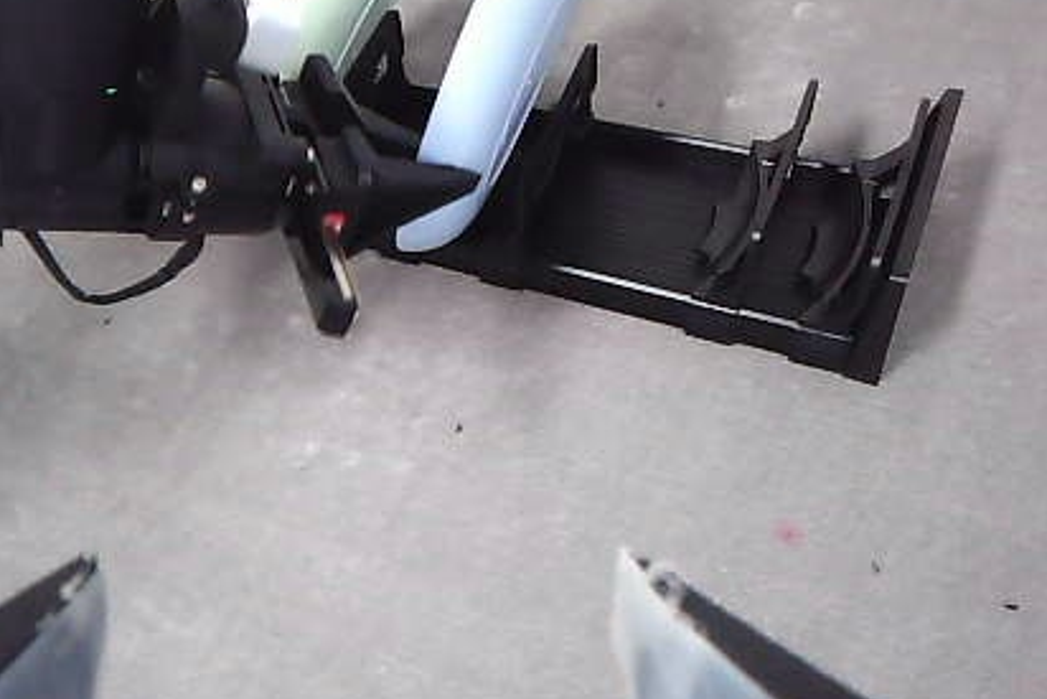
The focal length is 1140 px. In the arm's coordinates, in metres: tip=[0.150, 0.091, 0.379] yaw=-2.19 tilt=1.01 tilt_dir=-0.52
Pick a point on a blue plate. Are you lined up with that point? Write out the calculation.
Blue plate: at (512, 1)
Where the gripper would land if lowered straight down: below the picture
Error right in the picture ≈ 0.025 m
Error up in the picture ≈ 0.343 m
Picture right, in the arm's axes = (cos(yaw), sin(yaw)) = (cos(-2.19), sin(-2.19)) = (-0.580, -0.814)
Picture up, in the arm's axes = (-sin(yaw), cos(yaw)) = (0.814, -0.580)
Move = error right × picture right + error up × picture up = 0.025 × (-0.580, -0.814) + 0.343 × (0.814, -0.580) = (0.265, -0.219) m
New position = tip + move = (0.150, 0.091) + (0.265, -0.219) = (0.415, -0.128) m
Distance to move = √(0.265² + (-0.219)²) = 0.344 m
Lined up (within 0.02 m)? 0.344 ≥ 0.02, so no
